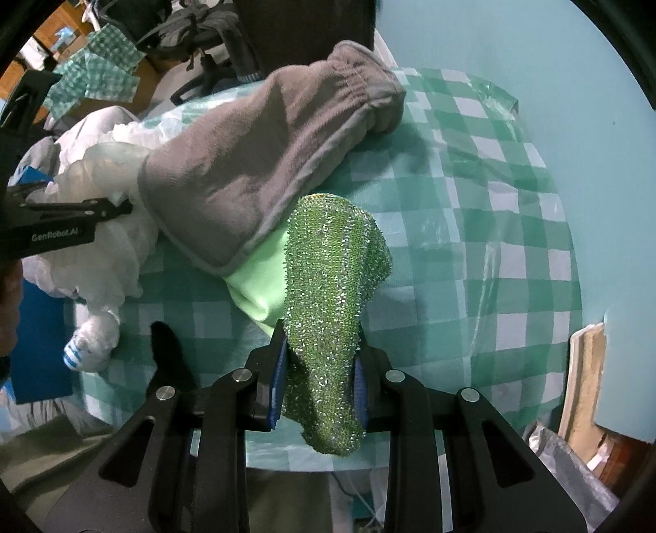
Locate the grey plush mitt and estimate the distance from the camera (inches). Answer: x=254, y=164, 6.2 inches
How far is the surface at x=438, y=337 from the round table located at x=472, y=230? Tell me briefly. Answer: About 3.6 inches, straight-line.
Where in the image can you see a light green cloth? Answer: x=258, y=283
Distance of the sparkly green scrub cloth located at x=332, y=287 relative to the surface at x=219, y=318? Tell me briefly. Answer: Around 5.3 inches, point to point.
